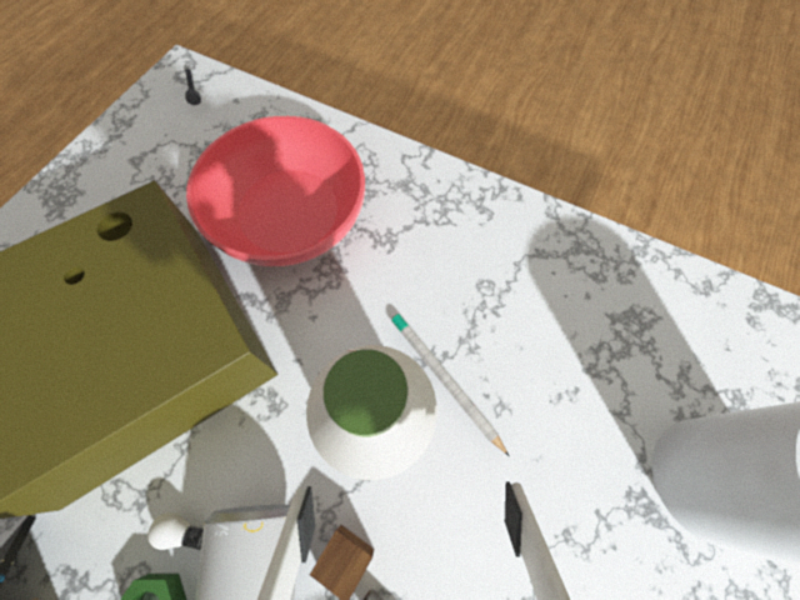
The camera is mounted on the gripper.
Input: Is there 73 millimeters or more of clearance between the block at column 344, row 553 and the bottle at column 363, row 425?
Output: no
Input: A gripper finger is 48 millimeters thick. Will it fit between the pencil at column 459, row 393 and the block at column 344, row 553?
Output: yes
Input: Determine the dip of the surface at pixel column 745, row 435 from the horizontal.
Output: ~90°
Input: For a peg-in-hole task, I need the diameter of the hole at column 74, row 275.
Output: ~13 millimeters
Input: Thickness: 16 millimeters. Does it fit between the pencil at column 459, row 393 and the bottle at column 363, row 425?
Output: yes
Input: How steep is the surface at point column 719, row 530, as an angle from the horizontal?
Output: ~89°
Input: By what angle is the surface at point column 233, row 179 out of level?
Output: ~44°
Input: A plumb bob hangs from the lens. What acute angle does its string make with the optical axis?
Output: ~22°
